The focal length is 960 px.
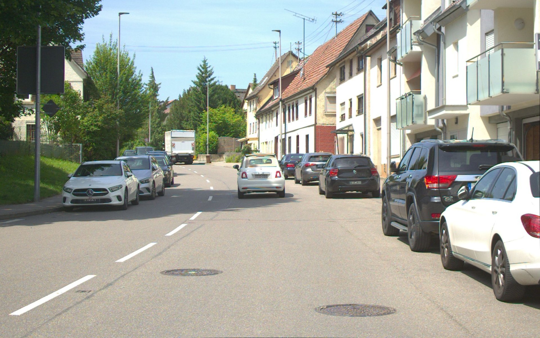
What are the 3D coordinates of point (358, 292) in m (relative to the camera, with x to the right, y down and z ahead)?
(1.05, 1.45, 11.12)

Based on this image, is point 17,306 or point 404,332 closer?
point 404,332

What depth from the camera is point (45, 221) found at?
2374 centimetres

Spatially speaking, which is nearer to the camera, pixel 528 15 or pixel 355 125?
pixel 528 15

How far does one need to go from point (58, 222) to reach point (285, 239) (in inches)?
293

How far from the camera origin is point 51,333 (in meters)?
8.30

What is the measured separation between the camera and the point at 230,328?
8687 mm

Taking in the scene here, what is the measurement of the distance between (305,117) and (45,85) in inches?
1520

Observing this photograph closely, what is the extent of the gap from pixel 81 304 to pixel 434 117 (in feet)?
90.1

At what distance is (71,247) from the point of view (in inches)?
645

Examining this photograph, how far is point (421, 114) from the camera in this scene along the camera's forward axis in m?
36.1

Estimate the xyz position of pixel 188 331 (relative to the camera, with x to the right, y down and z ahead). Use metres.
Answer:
(-0.71, 1.46, 8.56)

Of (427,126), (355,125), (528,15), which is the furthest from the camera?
(355,125)

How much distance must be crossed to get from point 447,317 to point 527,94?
50.9 ft

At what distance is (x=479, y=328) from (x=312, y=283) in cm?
328

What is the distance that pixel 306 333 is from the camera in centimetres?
849

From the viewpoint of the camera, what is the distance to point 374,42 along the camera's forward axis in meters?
50.9

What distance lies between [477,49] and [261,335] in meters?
23.8

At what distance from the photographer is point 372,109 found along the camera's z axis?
51.5 meters

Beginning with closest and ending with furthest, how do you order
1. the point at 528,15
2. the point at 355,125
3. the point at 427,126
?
the point at 528,15
the point at 427,126
the point at 355,125

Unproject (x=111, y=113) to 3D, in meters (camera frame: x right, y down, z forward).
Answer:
(-9.25, -3.07, 56.79)

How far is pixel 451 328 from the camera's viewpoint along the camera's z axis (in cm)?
870
